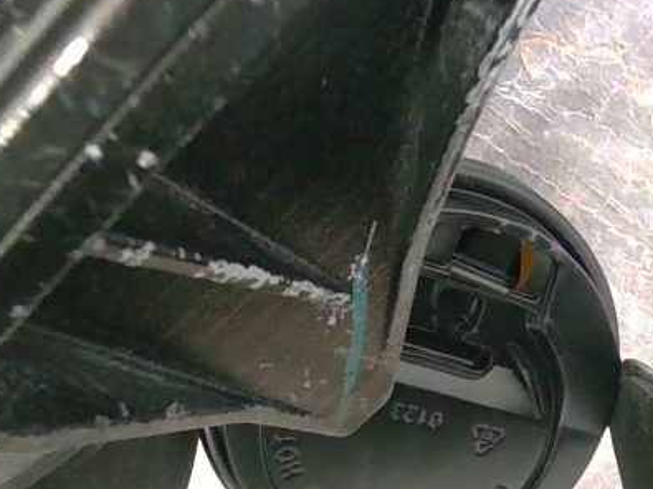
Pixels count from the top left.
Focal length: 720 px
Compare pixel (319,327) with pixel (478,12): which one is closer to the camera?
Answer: Pixel (478,12)
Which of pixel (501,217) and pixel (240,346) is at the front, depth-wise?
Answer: Pixel (240,346)
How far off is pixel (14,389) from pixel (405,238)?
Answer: 4.7 cm
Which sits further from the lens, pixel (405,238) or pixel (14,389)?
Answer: Pixel (405,238)
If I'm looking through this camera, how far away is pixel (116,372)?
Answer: 7.9 cm
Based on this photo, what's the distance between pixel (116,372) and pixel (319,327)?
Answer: 2.7 cm
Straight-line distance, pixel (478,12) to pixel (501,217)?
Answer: 6.6 cm
